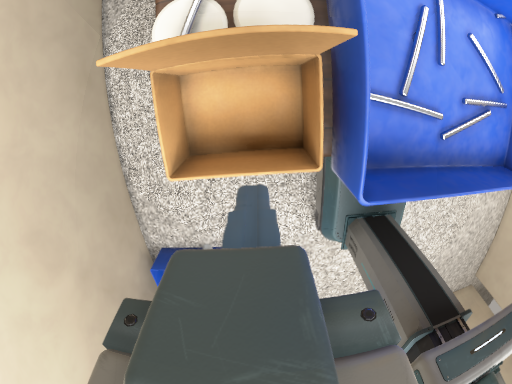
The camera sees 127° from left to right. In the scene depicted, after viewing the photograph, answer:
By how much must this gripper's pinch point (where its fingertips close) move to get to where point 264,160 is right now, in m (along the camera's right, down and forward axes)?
(0.015, -0.051, 0.184)

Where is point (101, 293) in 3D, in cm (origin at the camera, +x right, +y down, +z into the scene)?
(-74.2, 48.8, 85.9)

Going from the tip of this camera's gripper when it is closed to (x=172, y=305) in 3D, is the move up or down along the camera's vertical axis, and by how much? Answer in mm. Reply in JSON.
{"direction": "down", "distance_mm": 18}

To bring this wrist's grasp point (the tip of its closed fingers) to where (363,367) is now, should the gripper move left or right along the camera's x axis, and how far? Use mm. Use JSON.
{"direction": "right", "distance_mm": 26}

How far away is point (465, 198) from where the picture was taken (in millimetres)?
1275

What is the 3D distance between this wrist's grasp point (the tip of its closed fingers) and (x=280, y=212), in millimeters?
1151

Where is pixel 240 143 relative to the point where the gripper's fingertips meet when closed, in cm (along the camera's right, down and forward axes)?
(-2.6, -8.9, 23.8)

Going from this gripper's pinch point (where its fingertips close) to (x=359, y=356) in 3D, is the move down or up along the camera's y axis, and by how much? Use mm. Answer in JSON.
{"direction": "down", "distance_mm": 36}

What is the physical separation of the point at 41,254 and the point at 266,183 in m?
1.101

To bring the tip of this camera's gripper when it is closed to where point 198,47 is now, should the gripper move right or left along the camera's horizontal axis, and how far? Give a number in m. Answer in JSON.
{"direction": "left", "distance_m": 0.047}

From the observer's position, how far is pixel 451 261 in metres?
1.561

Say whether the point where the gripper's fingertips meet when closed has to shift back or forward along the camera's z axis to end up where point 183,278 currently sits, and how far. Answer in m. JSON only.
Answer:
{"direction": "back", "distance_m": 0.127}

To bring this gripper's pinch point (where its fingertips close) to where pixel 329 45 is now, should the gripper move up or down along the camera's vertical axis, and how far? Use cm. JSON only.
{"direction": "up", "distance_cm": 14.1}

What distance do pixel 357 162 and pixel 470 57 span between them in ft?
1.455

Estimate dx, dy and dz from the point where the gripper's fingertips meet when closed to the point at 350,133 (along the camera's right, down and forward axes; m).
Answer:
(0.140, -0.088, 0.143)

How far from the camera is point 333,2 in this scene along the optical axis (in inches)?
10.46

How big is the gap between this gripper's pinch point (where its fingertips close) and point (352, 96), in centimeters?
22.5

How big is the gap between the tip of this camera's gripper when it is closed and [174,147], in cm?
21.9

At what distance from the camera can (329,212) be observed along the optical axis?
3.423 feet

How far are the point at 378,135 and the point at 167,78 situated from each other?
38.5 cm
